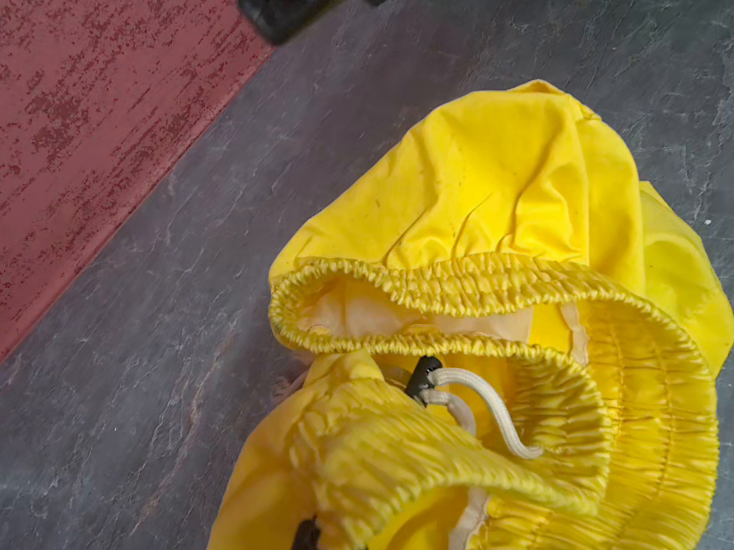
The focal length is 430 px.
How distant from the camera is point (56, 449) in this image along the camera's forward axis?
39.0 cm

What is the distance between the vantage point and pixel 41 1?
15.42 inches

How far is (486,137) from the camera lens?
0.657 feet

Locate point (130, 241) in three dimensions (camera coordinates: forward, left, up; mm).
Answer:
(491, 284, 36)

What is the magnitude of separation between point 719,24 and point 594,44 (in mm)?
77

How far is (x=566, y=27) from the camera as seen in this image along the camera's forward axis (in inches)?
15.51

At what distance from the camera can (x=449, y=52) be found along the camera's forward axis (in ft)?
1.418

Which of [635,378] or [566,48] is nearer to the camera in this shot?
[635,378]

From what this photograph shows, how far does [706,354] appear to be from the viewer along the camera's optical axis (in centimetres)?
21.0

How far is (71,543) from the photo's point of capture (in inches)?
13.29

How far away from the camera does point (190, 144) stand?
55.8cm

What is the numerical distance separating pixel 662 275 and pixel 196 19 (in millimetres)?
521

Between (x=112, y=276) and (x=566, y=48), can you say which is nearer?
(x=566, y=48)

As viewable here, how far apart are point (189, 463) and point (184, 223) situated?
0.808 feet

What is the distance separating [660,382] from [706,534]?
9.6cm

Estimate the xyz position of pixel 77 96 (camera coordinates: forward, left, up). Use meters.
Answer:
(0.446, 0.315, 0.180)

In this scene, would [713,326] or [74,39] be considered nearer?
[713,326]

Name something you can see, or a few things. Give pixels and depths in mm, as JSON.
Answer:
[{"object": "gathered waistband", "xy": [483, 294], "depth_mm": 153}]
